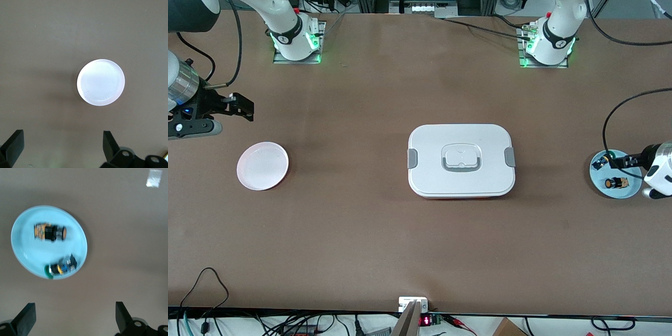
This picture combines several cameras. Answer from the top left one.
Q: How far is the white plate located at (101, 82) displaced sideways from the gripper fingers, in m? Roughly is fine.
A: 0.12 m to the right
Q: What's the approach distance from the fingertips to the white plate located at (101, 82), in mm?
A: 377 mm
